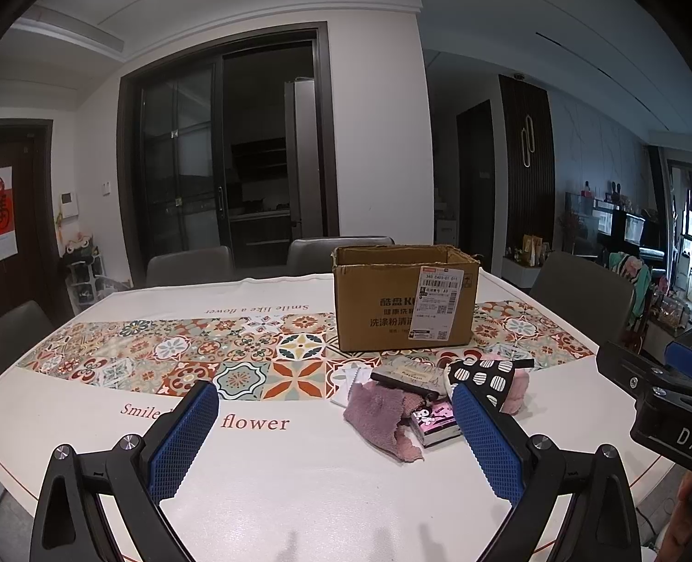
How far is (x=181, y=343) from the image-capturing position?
502 mm

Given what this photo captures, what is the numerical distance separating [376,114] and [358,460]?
1702 mm

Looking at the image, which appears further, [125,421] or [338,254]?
[338,254]

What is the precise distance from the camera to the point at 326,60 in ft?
4.41

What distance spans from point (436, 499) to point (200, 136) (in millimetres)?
2070

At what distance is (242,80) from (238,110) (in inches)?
30.04

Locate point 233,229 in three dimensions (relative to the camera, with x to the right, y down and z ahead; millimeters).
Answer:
(-1460, -696, 3484)

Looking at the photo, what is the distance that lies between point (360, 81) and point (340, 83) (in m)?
0.12

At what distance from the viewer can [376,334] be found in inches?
17.76

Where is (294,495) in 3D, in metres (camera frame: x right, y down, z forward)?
(-0.048, 0.205, 0.212)

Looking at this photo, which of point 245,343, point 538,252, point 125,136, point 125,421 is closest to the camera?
point 125,421

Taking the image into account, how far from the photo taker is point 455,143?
3387 millimetres

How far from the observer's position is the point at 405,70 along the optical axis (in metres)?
1.38

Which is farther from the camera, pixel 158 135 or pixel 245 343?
pixel 158 135

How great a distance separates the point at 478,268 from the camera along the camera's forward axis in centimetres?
41.8

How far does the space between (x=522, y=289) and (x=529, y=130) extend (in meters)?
1.60

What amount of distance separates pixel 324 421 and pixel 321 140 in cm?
159.4

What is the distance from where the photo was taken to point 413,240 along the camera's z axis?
5.638 feet

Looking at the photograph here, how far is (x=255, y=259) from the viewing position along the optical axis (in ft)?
11.69

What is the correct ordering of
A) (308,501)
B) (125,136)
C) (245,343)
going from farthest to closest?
(125,136) > (245,343) > (308,501)

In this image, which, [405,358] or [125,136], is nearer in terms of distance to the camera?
[405,358]

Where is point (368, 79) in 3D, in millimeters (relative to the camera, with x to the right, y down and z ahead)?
(144, -1223, 1393)

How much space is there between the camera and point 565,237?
91.48 inches
